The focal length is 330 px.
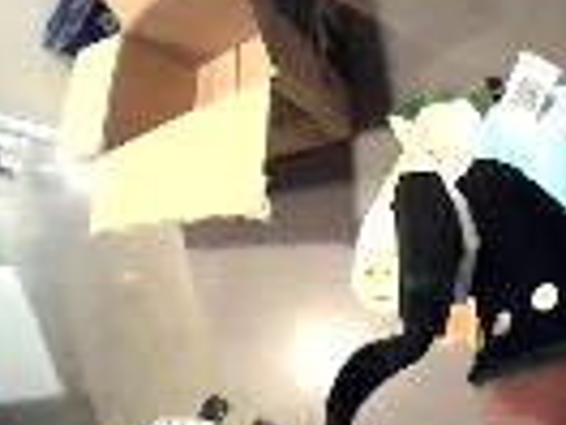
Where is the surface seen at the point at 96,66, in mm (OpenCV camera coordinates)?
(-292, -232, 456)

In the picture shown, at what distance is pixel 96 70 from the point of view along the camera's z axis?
0.453 meters

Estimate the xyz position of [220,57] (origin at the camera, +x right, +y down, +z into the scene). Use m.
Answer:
(-0.106, -0.265, 0.534)

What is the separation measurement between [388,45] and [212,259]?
37.4 centimetres

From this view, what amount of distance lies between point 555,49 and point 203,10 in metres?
0.439

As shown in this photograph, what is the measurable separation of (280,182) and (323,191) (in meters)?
0.065

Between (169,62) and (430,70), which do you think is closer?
(430,70)

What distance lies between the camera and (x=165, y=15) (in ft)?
1.406

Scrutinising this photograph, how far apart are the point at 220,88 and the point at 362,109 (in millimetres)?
263

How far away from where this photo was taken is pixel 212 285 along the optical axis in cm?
47.8

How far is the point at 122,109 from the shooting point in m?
0.446

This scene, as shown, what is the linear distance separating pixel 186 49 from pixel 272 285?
40.5cm

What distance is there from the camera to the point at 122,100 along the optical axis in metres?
0.446

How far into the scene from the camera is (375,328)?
327 millimetres

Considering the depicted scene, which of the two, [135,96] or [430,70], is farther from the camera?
[135,96]

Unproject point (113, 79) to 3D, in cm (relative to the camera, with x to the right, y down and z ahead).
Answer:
(-24.7, -19.7, 43.7)

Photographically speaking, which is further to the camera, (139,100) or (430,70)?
(139,100)

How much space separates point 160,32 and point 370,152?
0.373 m

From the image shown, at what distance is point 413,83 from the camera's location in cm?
33.9

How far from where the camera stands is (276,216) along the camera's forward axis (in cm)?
42.4

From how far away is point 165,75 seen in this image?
1.669 feet
